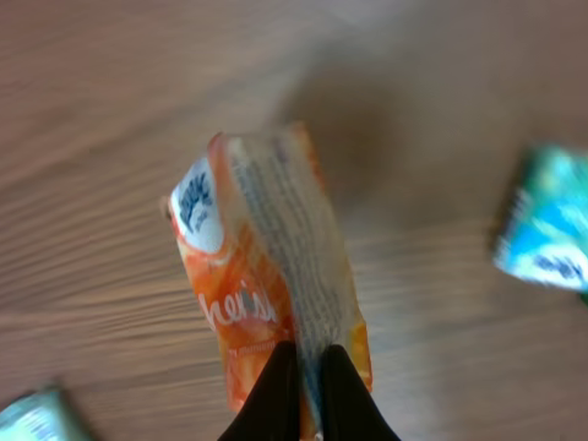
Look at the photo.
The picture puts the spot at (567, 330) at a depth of 25.0 cm.
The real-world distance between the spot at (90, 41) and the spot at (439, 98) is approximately 19.6 cm.
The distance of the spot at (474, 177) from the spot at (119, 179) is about 21.5 cm.
